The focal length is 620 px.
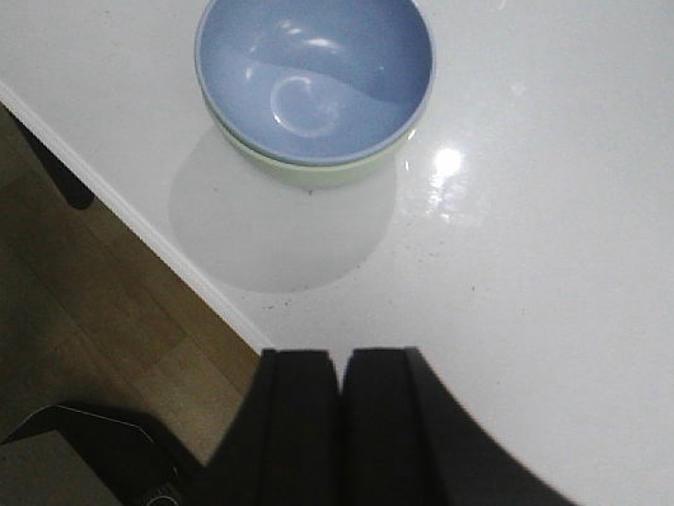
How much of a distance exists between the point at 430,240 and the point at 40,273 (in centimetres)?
100.1

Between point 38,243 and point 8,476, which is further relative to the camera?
point 38,243

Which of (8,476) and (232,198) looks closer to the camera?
(232,198)

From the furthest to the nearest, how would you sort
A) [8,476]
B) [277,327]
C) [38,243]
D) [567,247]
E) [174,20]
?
[38,243] → [8,476] → [174,20] → [567,247] → [277,327]

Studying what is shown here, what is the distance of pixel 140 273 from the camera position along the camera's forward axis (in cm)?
117.7

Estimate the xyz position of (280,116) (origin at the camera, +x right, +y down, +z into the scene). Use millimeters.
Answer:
(-37, -89, 403)

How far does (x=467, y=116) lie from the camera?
0.42m

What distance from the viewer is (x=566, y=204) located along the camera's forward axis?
398 millimetres

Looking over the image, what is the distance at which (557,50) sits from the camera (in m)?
0.45

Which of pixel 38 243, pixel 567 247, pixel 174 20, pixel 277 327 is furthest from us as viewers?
pixel 38 243

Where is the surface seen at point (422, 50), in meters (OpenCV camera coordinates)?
(0.050, -0.118, 0.362)

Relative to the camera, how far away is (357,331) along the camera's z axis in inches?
14.25

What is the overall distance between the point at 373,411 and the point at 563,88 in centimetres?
39.2

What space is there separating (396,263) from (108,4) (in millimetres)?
284

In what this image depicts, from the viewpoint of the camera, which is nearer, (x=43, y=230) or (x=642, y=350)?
(x=642, y=350)

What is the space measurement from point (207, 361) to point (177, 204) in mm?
776

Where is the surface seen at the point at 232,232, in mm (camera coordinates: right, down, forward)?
(-64, -13, 383)

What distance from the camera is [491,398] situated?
350 millimetres

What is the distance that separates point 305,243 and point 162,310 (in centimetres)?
83.6

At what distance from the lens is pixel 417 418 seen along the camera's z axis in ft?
0.32

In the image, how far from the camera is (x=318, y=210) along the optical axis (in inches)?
15.39

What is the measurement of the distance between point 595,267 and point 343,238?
0.500ft

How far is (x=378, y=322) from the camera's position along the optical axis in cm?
36.4
